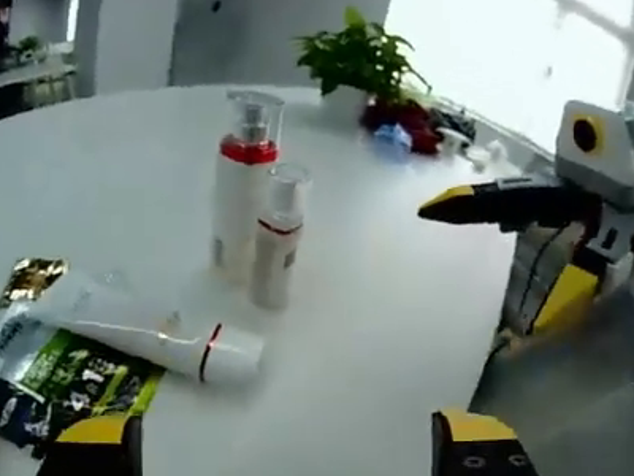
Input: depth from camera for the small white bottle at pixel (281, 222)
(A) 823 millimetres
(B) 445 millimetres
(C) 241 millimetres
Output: (C) 241 millimetres
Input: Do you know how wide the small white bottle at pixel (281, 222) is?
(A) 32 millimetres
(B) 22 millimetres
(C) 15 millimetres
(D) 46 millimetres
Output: (A) 32 millimetres
